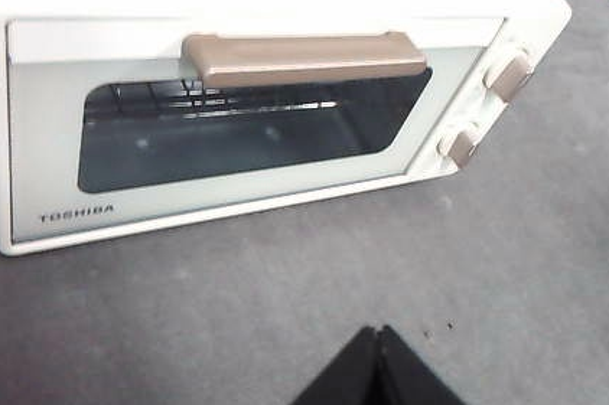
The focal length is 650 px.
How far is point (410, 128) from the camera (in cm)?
48.5
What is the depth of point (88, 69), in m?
0.30
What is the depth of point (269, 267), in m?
0.48
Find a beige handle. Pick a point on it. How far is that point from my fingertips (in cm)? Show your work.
Where the fingertips would meet: at (381, 372), depth ≈ 12.3 cm
Beige handle: at (228, 62), depth ≈ 31.1 cm
Forward = object depth − fingertip depth = 31.1 − 12.3 = 18.8 cm
Right of the fingertips ≈ -7.1 cm
Down from the fingertips ≈ -10.2 cm
Total distance = √(forward² + right² + down²) = √(18.8² + (-7.1)² + (-10.2)²) = 22.5 cm
